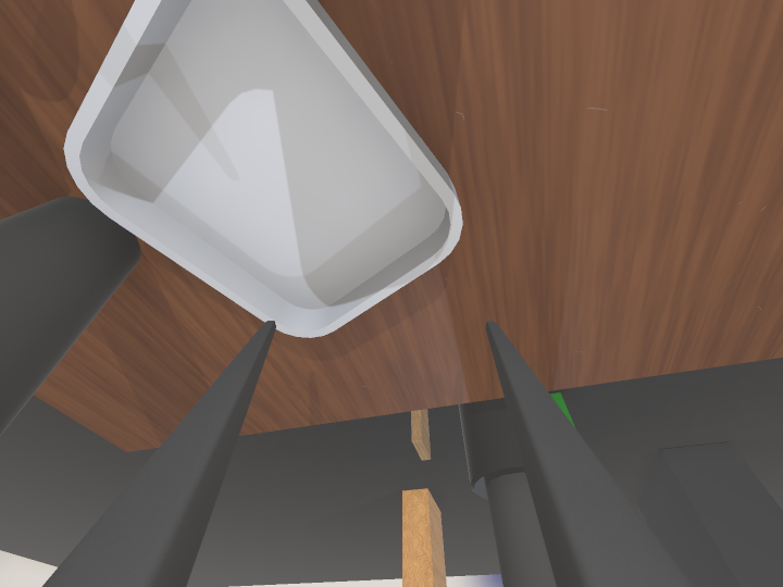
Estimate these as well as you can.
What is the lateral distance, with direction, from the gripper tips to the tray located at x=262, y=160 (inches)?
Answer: left by 2.1 in
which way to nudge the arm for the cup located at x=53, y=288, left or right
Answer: left
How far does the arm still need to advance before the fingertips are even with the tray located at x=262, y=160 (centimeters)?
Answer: 3.9 cm
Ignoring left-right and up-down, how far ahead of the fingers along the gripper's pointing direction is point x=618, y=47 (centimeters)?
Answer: 3.8 cm
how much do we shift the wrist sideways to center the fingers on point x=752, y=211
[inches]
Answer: right by 7.2 in
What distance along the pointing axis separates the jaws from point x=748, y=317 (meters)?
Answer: 0.040 m
